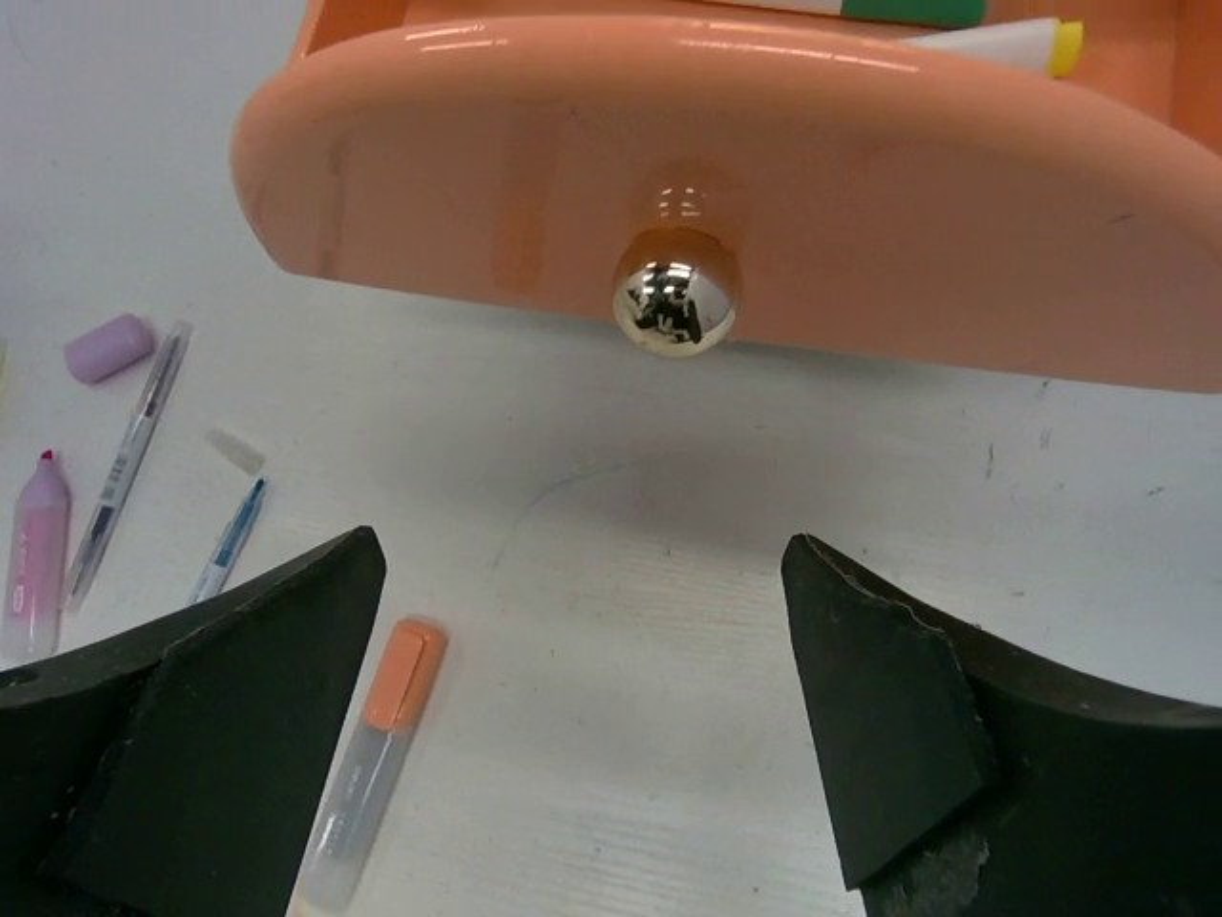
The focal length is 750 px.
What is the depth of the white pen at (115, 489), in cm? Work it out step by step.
Actual span ≈ 15.4 cm
Opposite edges: (68, 607), (184, 323)
Apparent span = sqrt((184 - 68)^2 + (607 - 323)^2) = 307 px
Depth = focal length * actual span / apparent span = 750 * 15.4 / 307 = 37.6 cm
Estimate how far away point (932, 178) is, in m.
0.103
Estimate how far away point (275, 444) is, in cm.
36.9
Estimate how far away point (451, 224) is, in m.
0.139
